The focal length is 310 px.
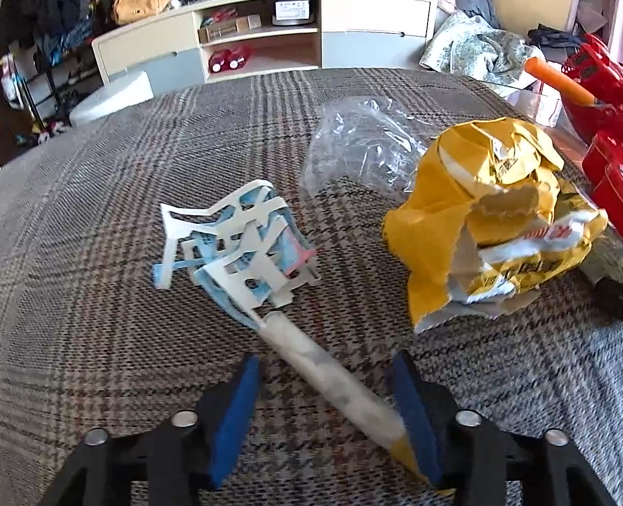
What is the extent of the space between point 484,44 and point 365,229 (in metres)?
1.52

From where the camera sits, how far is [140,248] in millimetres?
167

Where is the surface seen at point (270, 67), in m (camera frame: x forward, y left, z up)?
(1.220, 0.191, 0.829)

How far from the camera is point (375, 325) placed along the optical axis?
131mm

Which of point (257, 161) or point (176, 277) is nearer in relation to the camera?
point (176, 277)

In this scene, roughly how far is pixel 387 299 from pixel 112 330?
0.14m

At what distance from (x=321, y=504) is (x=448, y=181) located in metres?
0.12

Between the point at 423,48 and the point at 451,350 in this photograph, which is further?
the point at 423,48

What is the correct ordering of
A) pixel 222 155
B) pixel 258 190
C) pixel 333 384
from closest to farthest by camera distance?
pixel 333 384
pixel 258 190
pixel 222 155

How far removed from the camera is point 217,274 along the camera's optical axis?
123mm

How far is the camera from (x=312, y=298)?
0.14 meters

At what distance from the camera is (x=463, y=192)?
78 mm

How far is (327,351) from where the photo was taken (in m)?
0.12

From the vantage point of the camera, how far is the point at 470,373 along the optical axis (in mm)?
113

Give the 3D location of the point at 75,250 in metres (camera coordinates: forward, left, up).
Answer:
(0.171, 0.162, 0.006)

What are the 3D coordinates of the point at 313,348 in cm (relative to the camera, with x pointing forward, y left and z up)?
(11.7, 0.0, -3.7)

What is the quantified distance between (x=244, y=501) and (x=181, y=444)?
0.171 feet

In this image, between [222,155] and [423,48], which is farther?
[423,48]

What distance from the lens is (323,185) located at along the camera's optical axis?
19.0cm

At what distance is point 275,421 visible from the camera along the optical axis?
107 millimetres

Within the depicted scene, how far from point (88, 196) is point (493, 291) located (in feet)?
0.92

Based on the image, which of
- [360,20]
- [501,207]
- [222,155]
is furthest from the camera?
[360,20]

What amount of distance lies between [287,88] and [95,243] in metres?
0.24
